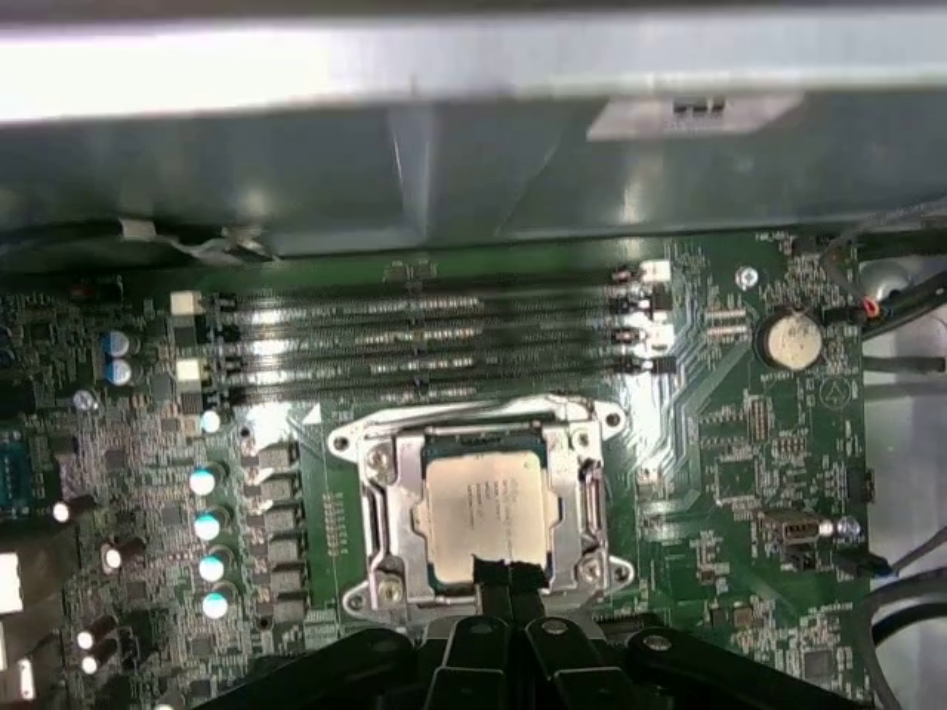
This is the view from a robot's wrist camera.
After rotating the image 180 degrees, does the coin battery @ [789, 340] appear to the left of the cpu?
A. no
B. yes
Answer: B
After rotating the image 180 degrees, is the coin battery @ [789, 340] on the right or left of the cpu?
A. right
B. left
Answer: B
